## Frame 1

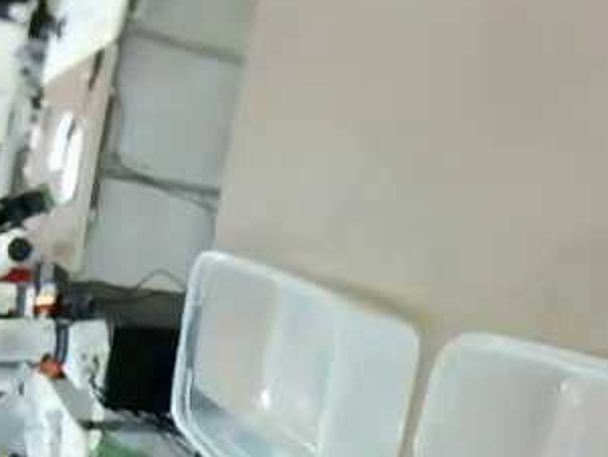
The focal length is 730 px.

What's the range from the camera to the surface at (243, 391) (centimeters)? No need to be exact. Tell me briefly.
Its depth is about 90 cm.
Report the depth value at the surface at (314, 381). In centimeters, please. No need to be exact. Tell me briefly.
It's 76 cm away.
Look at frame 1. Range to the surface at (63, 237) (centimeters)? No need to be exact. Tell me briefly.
The surface at (63, 237) sits about 212 cm away.
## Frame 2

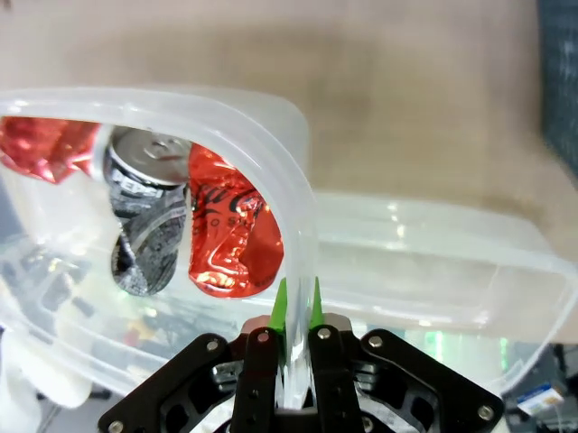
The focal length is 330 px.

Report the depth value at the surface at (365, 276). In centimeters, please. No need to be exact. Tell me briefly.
Maybe 38 cm.
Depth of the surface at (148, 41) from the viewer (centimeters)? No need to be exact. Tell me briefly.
It's roughly 29 cm from the lens.
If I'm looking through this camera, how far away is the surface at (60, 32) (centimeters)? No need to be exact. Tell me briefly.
30 cm or so.
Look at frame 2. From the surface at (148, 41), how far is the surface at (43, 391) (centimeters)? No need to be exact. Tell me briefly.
I get 66 cm.
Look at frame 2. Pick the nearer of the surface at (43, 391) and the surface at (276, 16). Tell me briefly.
The surface at (276, 16) is closest.
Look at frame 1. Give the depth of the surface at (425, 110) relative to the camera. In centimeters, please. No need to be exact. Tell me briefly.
Approximately 67 cm.
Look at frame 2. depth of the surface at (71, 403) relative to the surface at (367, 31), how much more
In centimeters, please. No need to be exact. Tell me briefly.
24 cm farther.
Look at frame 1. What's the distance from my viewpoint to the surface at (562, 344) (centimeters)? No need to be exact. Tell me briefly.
Approximately 49 cm.
